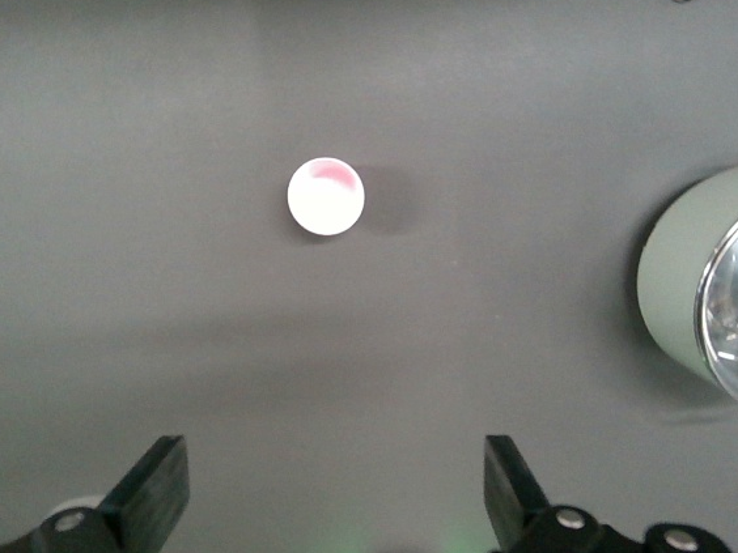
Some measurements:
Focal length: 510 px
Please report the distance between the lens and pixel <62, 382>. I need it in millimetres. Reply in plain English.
Pixel <62, 382> appears at a camera distance of 643 millimetres.
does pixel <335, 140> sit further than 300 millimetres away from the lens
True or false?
true
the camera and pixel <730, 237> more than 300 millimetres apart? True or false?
true
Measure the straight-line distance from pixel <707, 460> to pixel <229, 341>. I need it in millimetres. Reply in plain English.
Taking depth into account, pixel <707, 460> and pixel <229, 341> are 632 millimetres apart.
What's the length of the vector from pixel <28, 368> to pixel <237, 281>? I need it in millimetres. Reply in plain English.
Between pixel <28, 368> and pixel <237, 281>, the distance is 303 millimetres.
